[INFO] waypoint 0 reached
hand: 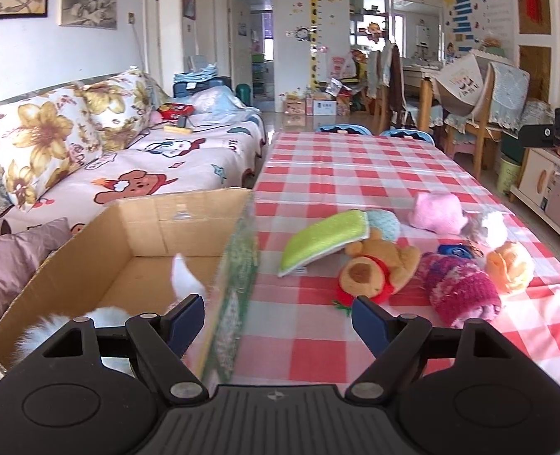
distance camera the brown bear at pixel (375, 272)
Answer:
0.314 m
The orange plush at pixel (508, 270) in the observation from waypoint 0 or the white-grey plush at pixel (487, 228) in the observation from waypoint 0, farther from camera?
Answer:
the white-grey plush
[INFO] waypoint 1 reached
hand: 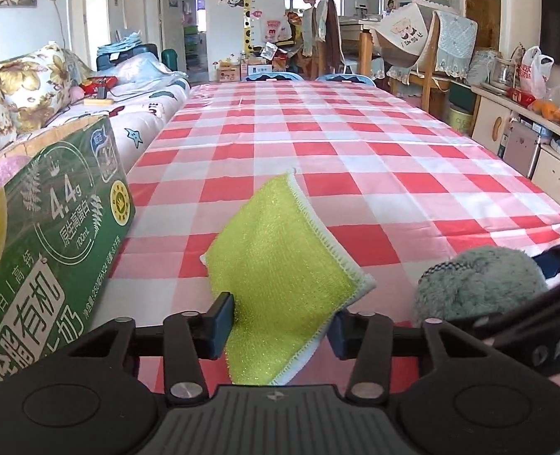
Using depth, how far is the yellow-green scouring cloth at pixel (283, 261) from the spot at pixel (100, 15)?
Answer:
3.305 m
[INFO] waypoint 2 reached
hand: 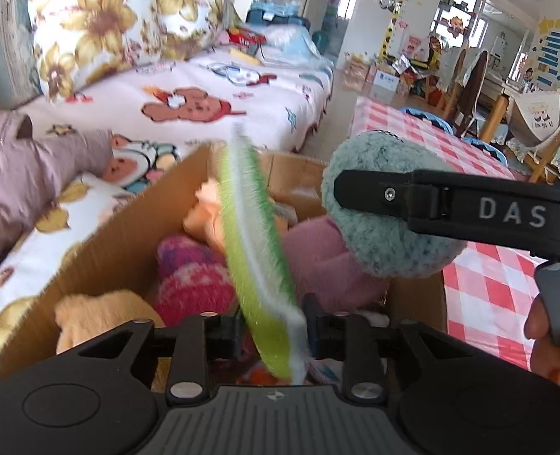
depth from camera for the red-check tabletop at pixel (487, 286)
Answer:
0.360 m
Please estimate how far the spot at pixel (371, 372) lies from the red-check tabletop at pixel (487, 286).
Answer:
0.402 m
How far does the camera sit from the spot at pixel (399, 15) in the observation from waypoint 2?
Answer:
3.246 m
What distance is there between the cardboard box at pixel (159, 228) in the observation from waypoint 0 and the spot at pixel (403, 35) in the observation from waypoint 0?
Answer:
6.512 m
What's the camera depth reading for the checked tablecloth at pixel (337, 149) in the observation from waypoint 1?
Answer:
0.421 m
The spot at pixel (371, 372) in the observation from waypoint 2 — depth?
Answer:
0.067 m
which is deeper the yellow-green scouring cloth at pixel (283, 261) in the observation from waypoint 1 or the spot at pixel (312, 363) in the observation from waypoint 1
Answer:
the spot at pixel (312, 363) in the observation from waypoint 1
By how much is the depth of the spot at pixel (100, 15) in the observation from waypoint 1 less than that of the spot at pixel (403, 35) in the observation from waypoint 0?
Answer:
2.894 m
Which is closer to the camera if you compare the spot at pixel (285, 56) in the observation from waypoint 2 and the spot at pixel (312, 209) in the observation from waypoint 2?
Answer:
the spot at pixel (312, 209) in the observation from waypoint 2
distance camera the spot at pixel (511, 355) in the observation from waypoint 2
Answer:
0.273 m
